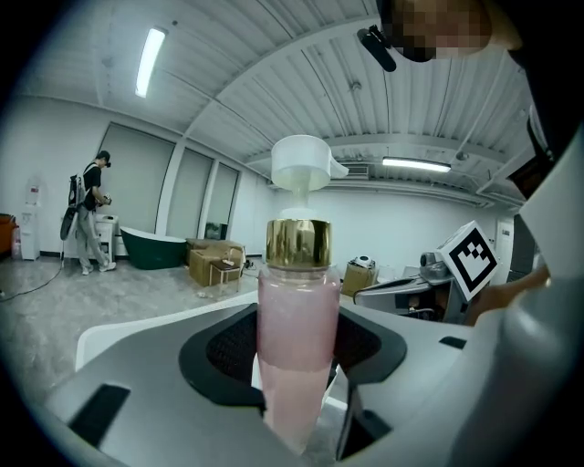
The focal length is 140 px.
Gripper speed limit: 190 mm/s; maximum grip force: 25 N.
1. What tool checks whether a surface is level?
A spirit level
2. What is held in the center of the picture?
A pink bottle with a gold collar
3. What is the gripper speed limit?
The gripper speed limit is 190 mm/s.
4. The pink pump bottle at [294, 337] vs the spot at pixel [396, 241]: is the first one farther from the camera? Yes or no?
no
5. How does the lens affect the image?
Fisheye distortion with dark corners
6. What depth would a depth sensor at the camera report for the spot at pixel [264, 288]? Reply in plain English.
I'd say 0.3 feet.
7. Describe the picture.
A wide-angle view shows a gripper holding a pink bottle with a gold collar and white top in a large room, with a person standing in the background on the left.
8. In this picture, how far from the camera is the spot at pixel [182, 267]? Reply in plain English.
Roughly 7.6 feet from the viewpoint.
